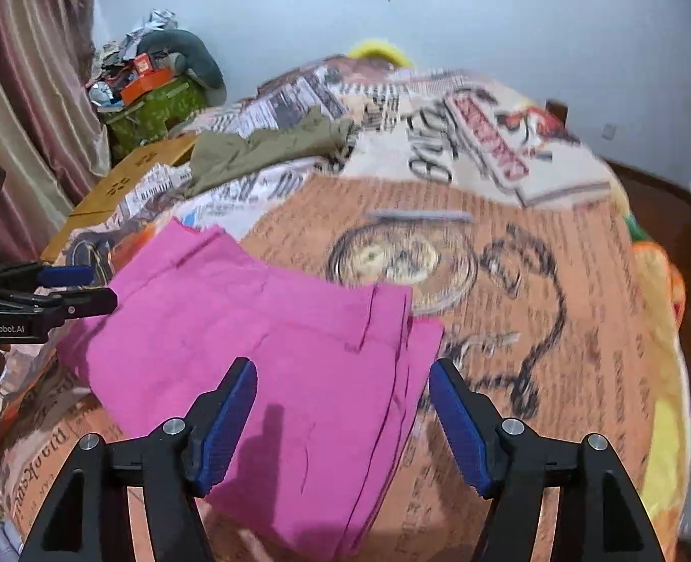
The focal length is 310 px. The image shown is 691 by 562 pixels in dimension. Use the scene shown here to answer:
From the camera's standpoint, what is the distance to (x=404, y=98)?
55.3 cm

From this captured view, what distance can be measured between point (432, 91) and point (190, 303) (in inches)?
23.79

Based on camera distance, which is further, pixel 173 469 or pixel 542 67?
pixel 542 67

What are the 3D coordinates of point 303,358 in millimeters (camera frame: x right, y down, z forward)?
(-23, 43, 169)

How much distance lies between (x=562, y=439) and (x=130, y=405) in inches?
10.72

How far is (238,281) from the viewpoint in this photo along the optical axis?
0.218m

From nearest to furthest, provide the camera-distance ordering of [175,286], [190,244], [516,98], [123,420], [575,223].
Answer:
[123,420]
[175,286]
[190,244]
[575,223]
[516,98]

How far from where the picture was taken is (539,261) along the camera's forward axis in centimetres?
26.5

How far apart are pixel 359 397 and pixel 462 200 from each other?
26.8 cm

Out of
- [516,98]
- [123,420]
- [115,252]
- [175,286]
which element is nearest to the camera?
[123,420]

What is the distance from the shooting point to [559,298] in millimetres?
235

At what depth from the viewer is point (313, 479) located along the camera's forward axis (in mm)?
117

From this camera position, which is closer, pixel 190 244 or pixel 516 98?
pixel 190 244

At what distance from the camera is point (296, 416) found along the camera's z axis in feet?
0.467

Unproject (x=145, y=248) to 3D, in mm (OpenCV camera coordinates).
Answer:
(-186, -32, 247)

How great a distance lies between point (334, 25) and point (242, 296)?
1.528 metres

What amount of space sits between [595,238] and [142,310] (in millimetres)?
439

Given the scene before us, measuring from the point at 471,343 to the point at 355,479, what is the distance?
0.403 feet

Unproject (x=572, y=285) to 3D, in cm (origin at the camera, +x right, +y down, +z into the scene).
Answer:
(21.8, 0.3, 24.3)

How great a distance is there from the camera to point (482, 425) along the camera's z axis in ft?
0.243

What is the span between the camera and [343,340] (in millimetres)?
178

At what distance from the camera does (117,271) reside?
1.128 ft

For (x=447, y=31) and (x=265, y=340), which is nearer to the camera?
(x=265, y=340)
